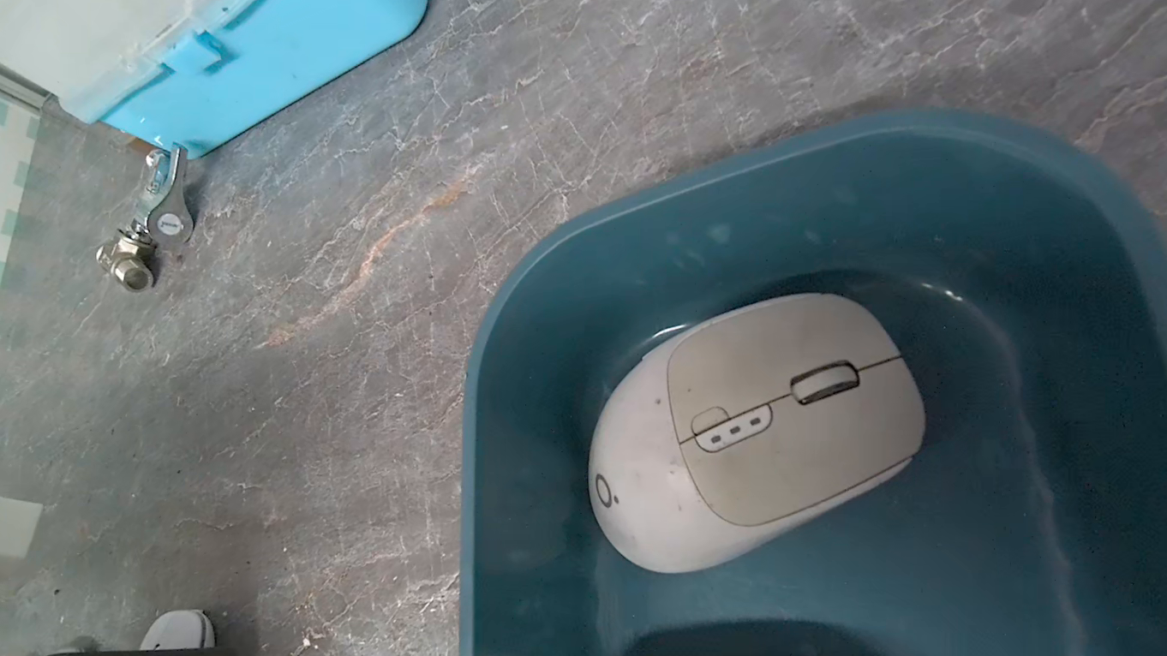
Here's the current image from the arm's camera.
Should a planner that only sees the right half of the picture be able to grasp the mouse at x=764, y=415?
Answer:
Yes
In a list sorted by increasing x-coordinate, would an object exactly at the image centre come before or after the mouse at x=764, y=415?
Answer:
Before
